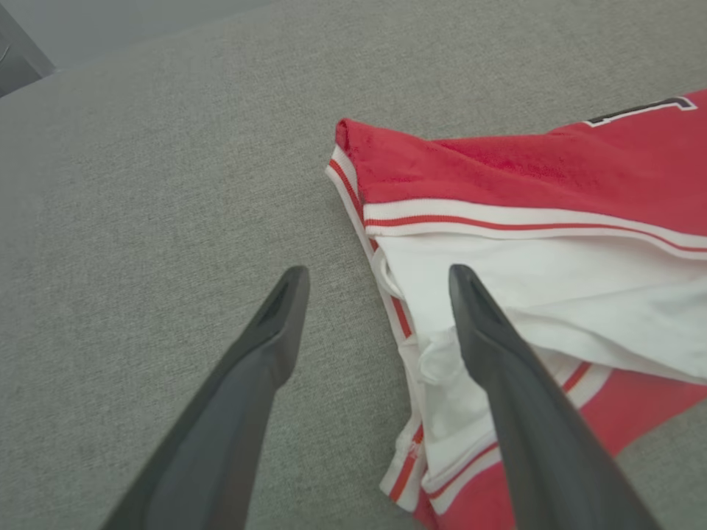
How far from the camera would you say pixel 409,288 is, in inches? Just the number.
6.0
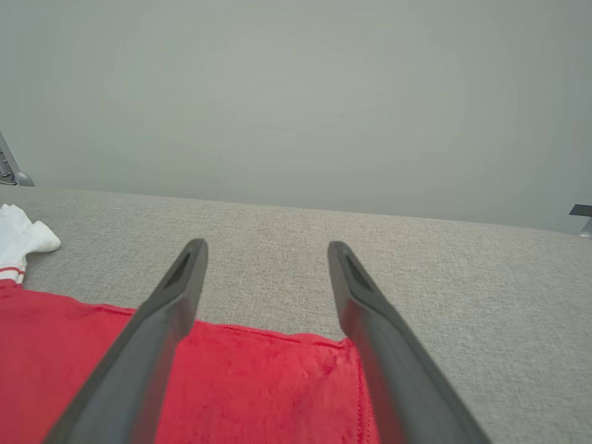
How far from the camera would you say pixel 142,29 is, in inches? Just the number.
17.2
